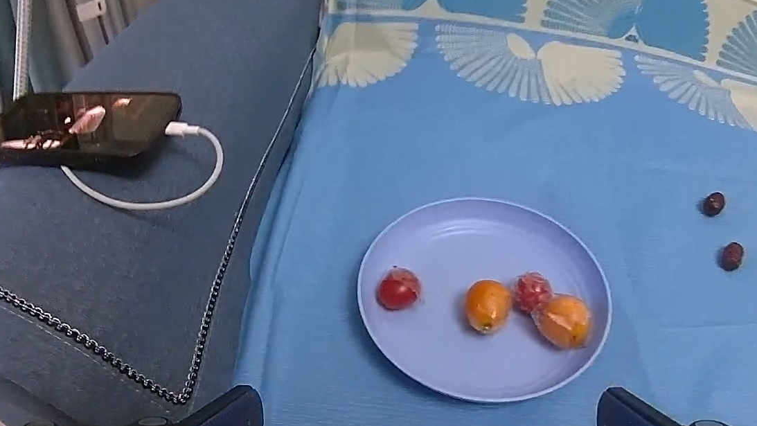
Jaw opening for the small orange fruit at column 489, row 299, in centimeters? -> 3.4 cm
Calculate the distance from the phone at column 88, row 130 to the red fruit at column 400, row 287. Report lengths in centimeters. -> 25.6 cm
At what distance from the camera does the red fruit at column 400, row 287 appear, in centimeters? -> 39.1 cm
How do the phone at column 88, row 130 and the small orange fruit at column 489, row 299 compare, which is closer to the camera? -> the phone
